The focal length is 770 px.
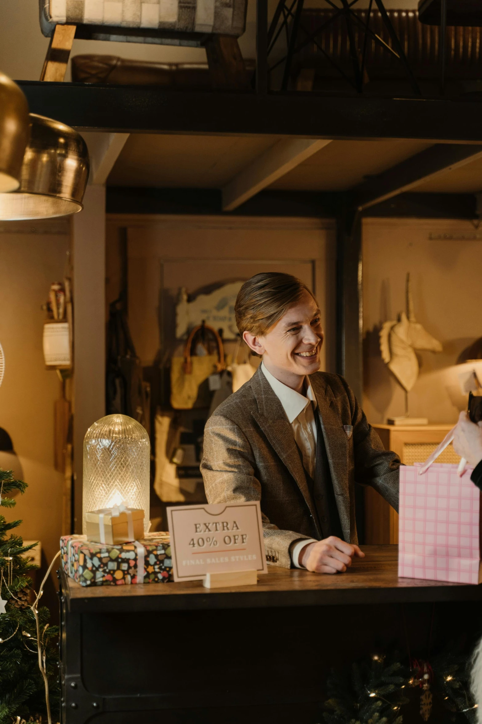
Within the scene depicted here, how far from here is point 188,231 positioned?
17.1 ft

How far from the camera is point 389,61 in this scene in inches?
169

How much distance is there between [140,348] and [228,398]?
2.95 m

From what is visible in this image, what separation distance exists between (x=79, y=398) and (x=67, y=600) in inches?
114

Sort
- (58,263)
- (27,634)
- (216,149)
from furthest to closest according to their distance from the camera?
(58,263), (216,149), (27,634)

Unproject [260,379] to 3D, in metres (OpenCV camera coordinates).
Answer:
(0.06, 0.05, 2.26)

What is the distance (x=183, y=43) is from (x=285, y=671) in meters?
2.69

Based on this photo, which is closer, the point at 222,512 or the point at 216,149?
the point at 222,512

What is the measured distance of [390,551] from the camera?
2129 millimetres

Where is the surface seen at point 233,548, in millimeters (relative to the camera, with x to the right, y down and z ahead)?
(-16, 412, 1694)

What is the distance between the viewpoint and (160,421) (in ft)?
16.7

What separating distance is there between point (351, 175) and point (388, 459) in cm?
296

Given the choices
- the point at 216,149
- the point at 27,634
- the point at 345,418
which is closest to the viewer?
the point at 345,418

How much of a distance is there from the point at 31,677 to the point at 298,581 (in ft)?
5.17

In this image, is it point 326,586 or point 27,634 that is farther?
point 27,634

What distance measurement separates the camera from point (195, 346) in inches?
203

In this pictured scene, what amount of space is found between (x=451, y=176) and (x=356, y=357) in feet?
4.38

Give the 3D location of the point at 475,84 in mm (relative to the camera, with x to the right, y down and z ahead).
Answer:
(1430, -1689, 4676)

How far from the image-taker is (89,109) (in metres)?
2.98

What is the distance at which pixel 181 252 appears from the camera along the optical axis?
17.1 feet

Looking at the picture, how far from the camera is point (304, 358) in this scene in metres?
2.20

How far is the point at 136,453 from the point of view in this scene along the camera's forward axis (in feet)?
7.41
